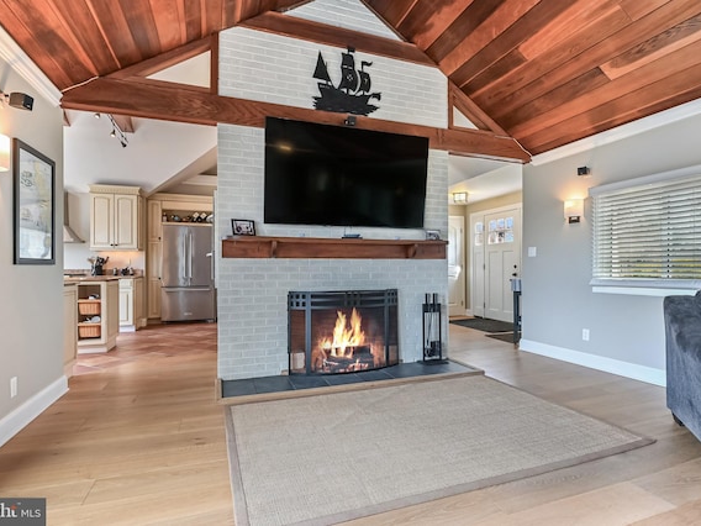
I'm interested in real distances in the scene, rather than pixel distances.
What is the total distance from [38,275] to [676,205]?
513 centimetres

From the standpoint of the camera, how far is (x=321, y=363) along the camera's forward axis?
12.2ft

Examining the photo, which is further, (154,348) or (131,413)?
(154,348)

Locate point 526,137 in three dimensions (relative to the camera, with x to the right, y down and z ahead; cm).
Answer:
(202, -144, 452)

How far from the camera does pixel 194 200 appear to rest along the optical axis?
7.45 m

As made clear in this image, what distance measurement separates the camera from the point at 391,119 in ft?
13.2

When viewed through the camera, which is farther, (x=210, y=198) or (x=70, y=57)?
(x=210, y=198)

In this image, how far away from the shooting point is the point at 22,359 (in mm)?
2669

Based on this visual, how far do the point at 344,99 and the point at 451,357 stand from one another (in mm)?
3004

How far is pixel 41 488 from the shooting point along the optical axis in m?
1.88

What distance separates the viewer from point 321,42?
3764 mm

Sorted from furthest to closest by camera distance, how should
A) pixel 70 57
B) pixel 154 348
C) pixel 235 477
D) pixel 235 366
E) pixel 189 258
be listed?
pixel 189 258 → pixel 154 348 → pixel 235 366 → pixel 70 57 → pixel 235 477

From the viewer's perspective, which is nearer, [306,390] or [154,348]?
[306,390]

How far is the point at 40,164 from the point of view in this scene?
2.86 m

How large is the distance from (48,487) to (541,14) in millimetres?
4361

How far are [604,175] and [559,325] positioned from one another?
1.68 meters

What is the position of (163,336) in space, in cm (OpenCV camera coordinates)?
(-276, 109, 589)

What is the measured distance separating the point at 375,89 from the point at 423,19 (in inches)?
29.6

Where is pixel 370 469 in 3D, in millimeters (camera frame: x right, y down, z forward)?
(105, 1055, 2018)

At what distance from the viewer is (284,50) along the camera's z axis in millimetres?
3653

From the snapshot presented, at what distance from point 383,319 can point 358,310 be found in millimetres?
280

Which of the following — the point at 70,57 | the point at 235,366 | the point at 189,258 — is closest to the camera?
the point at 70,57

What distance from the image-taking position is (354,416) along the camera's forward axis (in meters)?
2.75
